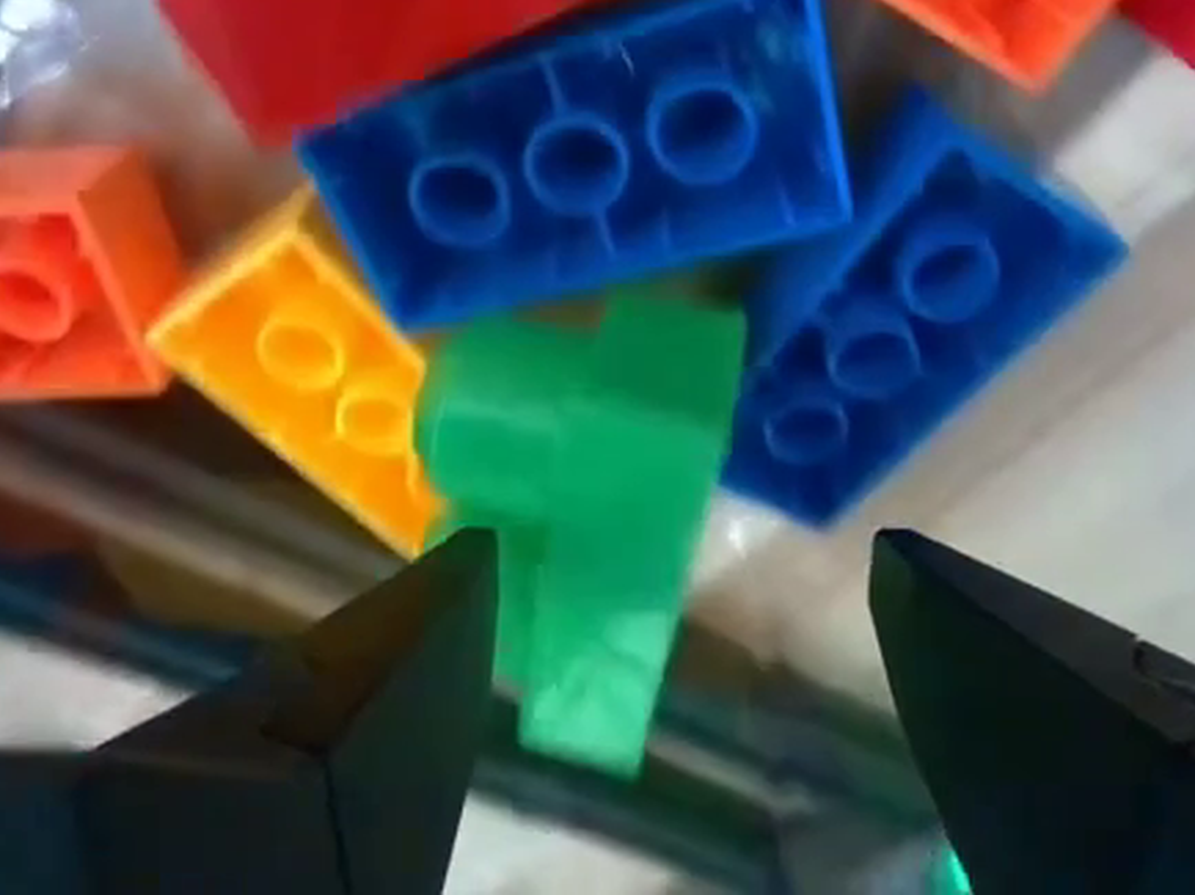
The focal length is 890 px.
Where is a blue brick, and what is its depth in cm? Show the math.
Position in the image: (615, 155)
Edges: (352, 251), (830, 83)
Size in the image = √((830 − 352)² + (251 − 83)²) = 507 px
True size ≈ 6.3 cm
Depth = focal length × true size / size in the image = 890 × 6.3 / 507 = 11.1 cm
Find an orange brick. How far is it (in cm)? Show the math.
Position in the image: (15, 238)
Edges: (12, 153), (20, 398)
Size in the image = √((20 − 12)² + (398 − 153)²) = 245 px
True size ≈ 3.7 cm
Depth = focal length × true size / size in the image = 890 × 3.7 / 245 = 13.4 cm
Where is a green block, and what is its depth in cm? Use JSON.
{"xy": [574, 417], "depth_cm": 10.4}
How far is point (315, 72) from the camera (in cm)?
9.7
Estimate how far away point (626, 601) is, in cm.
11.7
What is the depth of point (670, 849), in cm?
24.9
